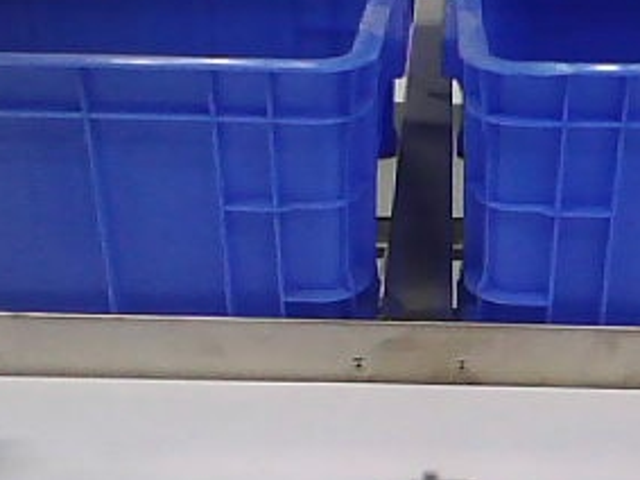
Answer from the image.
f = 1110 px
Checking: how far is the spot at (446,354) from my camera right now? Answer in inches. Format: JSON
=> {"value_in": 23.6}
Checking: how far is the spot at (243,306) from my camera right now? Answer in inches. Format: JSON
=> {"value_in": 24.1}
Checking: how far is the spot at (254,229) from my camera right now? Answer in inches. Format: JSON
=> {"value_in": 23.2}
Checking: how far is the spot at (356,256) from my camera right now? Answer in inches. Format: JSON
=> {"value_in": 23.7}
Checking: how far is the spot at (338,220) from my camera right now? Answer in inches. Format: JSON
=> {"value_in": 23.0}
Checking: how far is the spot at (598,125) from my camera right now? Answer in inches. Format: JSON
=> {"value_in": 21.2}
